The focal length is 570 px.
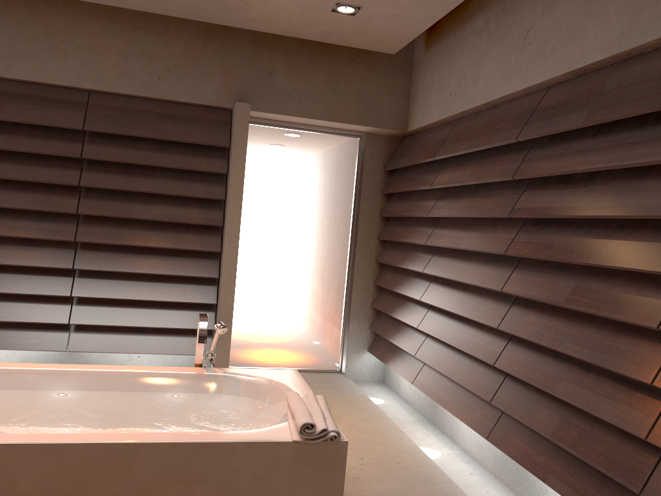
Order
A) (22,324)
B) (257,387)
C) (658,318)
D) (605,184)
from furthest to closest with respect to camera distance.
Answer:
(22,324), (257,387), (605,184), (658,318)

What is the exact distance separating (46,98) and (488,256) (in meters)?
3.08

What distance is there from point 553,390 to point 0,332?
3.47m

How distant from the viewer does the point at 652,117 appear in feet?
7.03

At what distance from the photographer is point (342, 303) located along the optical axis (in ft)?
15.6

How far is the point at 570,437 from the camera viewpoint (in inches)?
91.7

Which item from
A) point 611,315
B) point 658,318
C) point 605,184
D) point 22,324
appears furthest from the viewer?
point 22,324

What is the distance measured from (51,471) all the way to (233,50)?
324cm

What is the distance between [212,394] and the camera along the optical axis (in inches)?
99.5

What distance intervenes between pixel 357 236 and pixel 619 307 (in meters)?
2.76

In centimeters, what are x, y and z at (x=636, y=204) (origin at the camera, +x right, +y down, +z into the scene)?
(111, -16, 208)

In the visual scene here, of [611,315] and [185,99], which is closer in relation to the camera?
[611,315]

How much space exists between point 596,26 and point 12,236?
3.62m

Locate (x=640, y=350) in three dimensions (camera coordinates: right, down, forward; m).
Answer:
(1.11, 0.37, 2.05)

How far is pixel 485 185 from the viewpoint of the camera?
331cm

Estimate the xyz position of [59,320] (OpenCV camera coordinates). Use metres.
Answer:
(-1.84, 0.49, 3.90)

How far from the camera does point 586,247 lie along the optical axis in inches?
92.0

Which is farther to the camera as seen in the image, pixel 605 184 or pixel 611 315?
pixel 605 184

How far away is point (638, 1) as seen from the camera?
7.30ft

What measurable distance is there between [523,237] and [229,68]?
249 centimetres

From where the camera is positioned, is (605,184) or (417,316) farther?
(417,316)

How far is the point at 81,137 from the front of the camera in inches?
155

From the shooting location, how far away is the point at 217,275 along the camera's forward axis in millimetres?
4138
